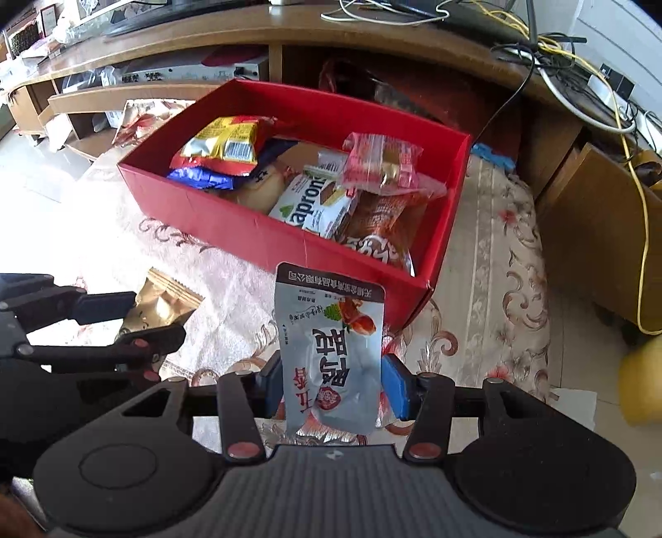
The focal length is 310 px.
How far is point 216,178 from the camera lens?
0.215m

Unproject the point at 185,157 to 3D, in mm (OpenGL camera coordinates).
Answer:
(-121, 105, -213)

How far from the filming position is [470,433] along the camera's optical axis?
0.193 meters

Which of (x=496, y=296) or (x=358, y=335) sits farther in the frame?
(x=496, y=296)

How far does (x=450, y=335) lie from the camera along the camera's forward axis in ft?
0.751

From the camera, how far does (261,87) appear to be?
0.971 feet

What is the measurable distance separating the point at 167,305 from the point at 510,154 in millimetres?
520

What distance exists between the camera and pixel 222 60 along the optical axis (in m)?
0.341

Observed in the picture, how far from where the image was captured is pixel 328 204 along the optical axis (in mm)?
227

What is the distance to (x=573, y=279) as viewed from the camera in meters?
0.396

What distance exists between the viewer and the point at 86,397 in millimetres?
78

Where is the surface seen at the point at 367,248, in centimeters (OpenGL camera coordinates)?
(2.4, 2.8, -22.1)

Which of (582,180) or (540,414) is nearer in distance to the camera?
(540,414)

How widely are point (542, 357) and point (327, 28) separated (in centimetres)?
39.9

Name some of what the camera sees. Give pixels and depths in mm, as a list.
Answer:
- open red box [232, 226]: 209 mm
- white wafer pack [315, 207]: 228 mm
- gold packet [164, 304]: 176 mm
- pink packet [381, 164]: 221 mm
- silver snack pouch [331, 356]: 136 mm

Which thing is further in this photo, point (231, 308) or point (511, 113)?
point (511, 113)

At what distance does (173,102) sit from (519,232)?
0.493 m

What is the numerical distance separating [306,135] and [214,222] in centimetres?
18.0
